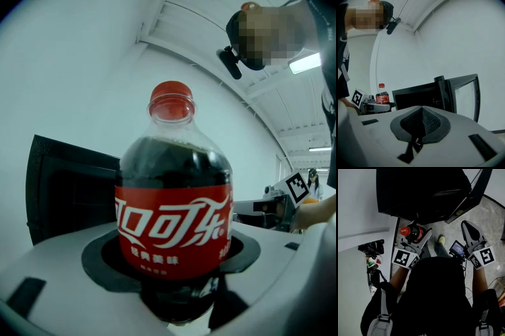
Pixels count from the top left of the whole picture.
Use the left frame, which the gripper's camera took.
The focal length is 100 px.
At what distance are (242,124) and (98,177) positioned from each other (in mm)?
2122

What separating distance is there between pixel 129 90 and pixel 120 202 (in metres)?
1.156

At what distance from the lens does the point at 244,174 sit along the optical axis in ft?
4.639

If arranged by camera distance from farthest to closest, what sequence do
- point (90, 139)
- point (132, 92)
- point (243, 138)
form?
1. point (243, 138)
2. point (132, 92)
3. point (90, 139)

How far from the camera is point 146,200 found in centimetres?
5.5

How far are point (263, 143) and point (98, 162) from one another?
297.8 cm

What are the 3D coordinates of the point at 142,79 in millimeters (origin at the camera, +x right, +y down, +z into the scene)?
(-287, -970, 864)

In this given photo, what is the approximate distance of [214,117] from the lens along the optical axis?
3.962ft

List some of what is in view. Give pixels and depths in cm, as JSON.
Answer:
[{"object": "dark cola bottle", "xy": [173, 216], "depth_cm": 5.1}]

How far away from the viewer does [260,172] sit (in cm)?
165.8

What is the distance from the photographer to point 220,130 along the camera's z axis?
122.9 cm

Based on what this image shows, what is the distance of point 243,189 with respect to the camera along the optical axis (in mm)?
1396

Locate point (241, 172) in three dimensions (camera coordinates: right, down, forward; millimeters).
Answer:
(1181, 69, 1376)

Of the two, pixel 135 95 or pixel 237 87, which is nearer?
pixel 135 95

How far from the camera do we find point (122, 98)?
79.4cm

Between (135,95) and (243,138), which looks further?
(243,138)

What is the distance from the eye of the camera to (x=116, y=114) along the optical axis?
0.778 meters

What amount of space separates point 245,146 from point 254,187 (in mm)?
858
